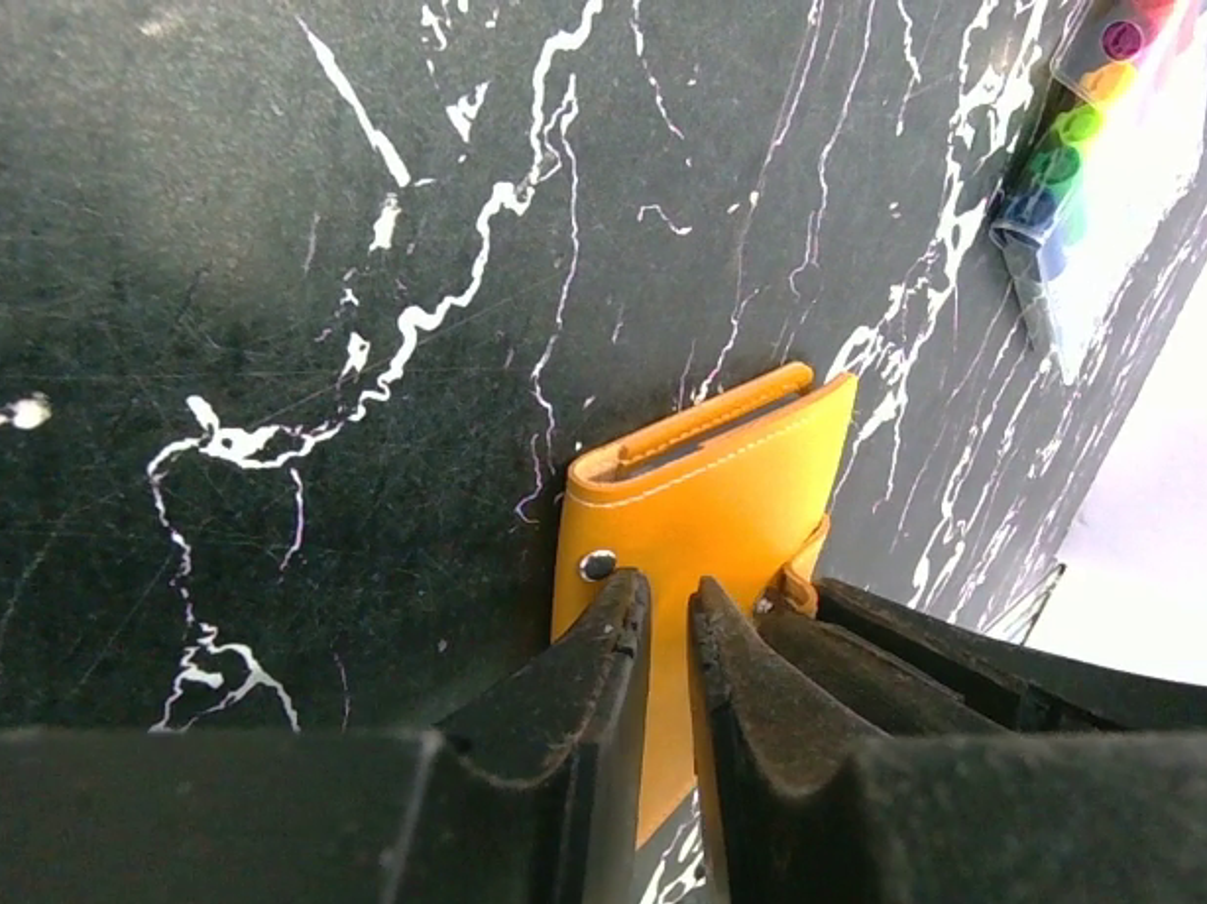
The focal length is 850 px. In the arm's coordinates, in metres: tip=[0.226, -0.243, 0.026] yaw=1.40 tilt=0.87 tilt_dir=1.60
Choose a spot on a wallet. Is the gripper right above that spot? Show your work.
Wallet: at (698, 500)
Going straight down, the gripper lands at: (647, 572)
Error right in the image ~ 0.014 m
Error up in the image ~ 0.007 m
Image right, in the arm's axes = (cos(yaw), sin(yaw)) = (cos(1.40), sin(1.40)) = (0.170, 0.985)
Image up, in the arm's axes = (-sin(yaw), cos(yaw)) = (-0.985, 0.170)
Move = error right * image right + error up * image up = 0.014 * (0.170, 0.985) + 0.007 * (-0.985, 0.170) = (-0.005, 0.015) m
Goal = tip + move = (0.226, -0.243) + (-0.005, 0.015) = (0.221, -0.228) m
Length of the move = sqrt((-0.005)**2 + 0.015**2) = 0.016 m
Lined up (within 0.02 m)? 0.016 < 0.02, so yes
